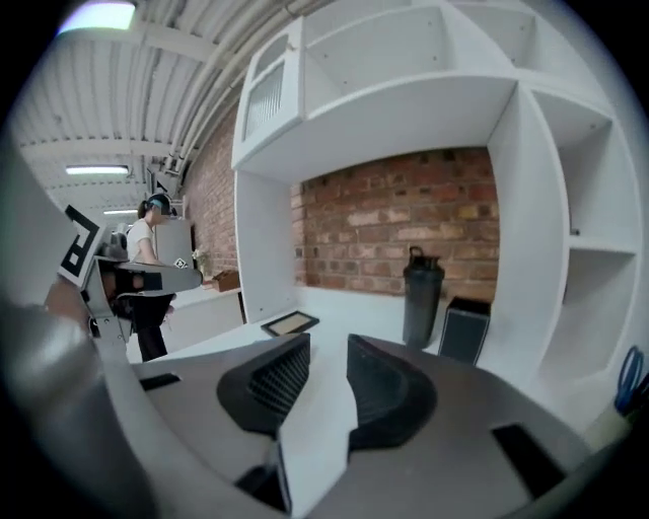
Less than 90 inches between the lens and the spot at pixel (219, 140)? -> Yes.
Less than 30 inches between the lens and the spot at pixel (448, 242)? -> Yes.
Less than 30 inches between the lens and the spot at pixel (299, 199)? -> Yes.
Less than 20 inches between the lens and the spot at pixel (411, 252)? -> Yes.
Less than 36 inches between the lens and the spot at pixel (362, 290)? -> Yes.
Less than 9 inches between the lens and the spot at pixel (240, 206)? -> No.
